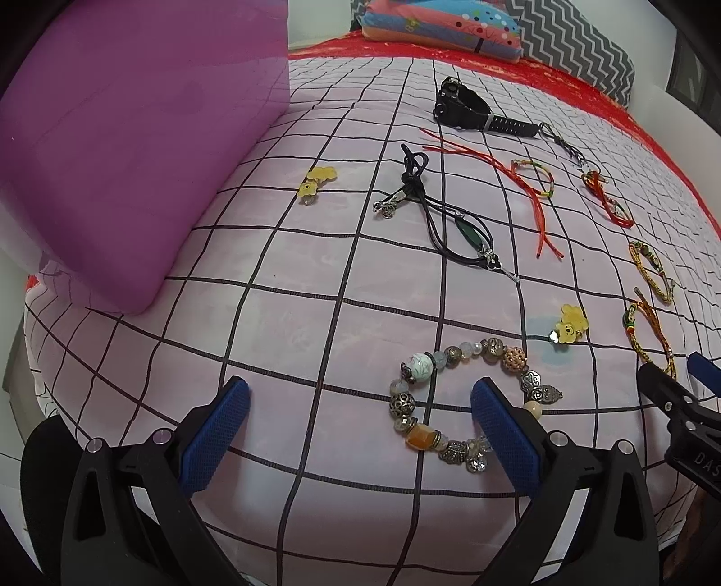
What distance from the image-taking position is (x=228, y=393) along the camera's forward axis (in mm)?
90

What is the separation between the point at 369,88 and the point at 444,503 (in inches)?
16.27

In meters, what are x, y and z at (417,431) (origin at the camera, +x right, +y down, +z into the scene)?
(0.022, 0.050, 0.097)

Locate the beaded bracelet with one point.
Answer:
(469, 401)

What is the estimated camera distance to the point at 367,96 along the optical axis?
0.268m

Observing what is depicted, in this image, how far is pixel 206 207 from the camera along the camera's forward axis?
0.549ft

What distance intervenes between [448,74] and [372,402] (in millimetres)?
570

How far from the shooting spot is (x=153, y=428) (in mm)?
94

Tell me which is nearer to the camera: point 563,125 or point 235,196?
point 235,196

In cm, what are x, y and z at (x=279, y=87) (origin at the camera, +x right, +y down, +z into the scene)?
(-8.7, -22.8, 22.0)

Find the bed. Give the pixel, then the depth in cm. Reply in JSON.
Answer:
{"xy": [316, 271], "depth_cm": 13.5}

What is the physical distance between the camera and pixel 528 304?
129 mm

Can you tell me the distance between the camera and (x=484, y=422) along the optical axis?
0.092 metres

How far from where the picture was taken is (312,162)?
0.613 feet

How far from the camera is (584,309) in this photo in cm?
12.6

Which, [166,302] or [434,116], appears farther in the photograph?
[434,116]

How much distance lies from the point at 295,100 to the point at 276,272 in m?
0.280

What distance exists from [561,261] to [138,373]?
0.850 ft

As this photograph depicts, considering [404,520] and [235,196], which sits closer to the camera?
[404,520]
